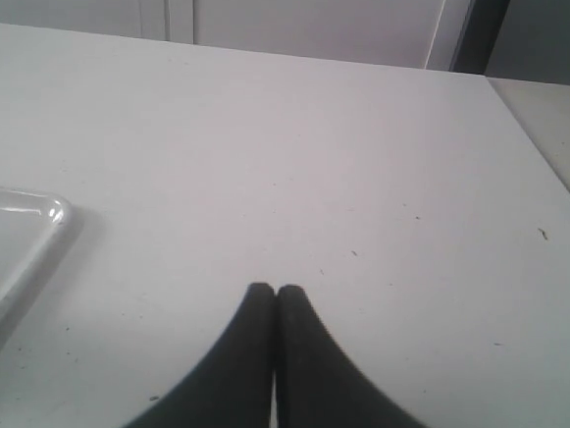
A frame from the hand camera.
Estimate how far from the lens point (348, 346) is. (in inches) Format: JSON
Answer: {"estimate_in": 12.2}
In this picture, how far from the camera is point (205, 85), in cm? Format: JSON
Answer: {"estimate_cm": 59.7}
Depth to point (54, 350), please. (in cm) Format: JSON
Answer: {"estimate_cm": 28.7}
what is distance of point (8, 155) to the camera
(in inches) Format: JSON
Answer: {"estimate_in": 17.2}
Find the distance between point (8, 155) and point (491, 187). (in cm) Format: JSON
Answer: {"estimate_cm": 45.3}
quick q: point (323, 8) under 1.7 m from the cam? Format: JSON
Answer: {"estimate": true}
